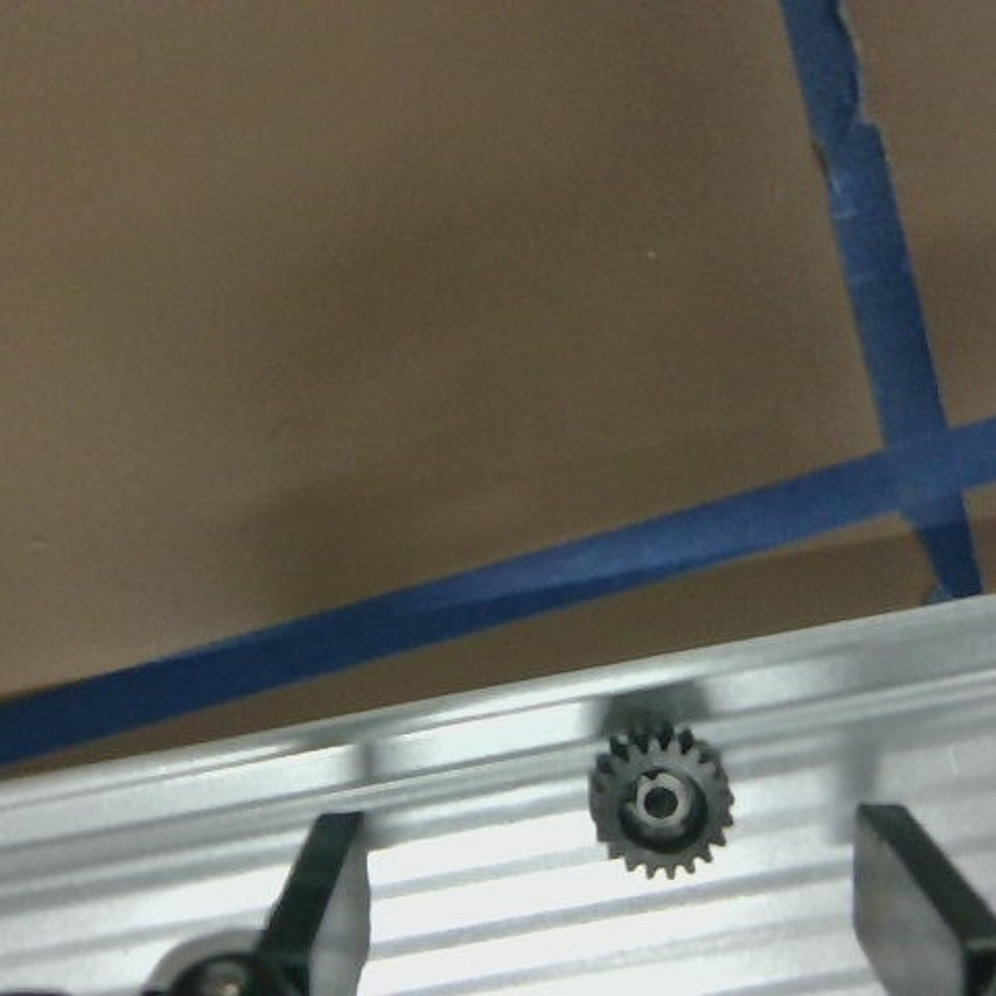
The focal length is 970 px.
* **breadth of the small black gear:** 0.8 in
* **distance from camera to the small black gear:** 5.7 in
